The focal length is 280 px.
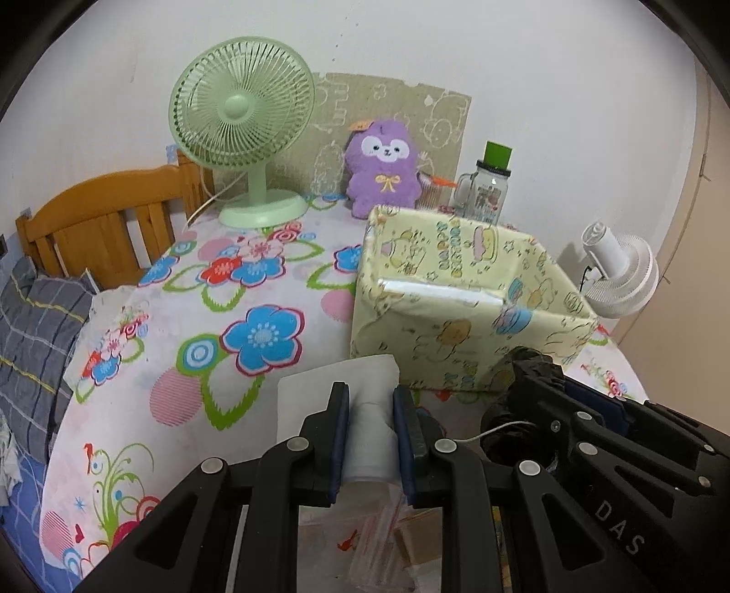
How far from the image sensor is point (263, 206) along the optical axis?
17.73 inches

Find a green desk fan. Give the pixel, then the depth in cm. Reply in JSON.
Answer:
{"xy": [242, 137], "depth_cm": 29.9}

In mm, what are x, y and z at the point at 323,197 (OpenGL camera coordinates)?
(-96, 262, -560)

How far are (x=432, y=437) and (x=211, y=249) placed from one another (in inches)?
16.35

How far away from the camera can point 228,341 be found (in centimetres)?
24.9

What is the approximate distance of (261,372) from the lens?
8.97 inches

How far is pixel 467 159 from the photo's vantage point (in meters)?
0.55

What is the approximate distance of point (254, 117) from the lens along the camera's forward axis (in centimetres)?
28.2

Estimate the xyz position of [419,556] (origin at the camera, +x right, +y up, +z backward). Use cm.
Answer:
(2.8, -13.0, -11.1)

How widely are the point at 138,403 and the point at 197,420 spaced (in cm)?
6.9

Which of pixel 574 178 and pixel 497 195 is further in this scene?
pixel 574 178

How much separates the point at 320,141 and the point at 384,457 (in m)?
0.60

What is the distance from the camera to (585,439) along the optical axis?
6.8 centimetres

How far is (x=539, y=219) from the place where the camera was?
2.157 ft

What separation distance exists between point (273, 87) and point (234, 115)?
0.208 feet

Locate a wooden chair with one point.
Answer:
(104,223)

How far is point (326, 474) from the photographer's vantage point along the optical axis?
0.07 m

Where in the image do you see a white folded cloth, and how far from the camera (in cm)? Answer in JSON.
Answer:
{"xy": [319, 388], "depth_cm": 14.6}

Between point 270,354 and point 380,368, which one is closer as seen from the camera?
point 380,368

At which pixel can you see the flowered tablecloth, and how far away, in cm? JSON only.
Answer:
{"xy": [192, 319], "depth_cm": 26.4}

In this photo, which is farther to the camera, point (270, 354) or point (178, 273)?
point (178, 273)
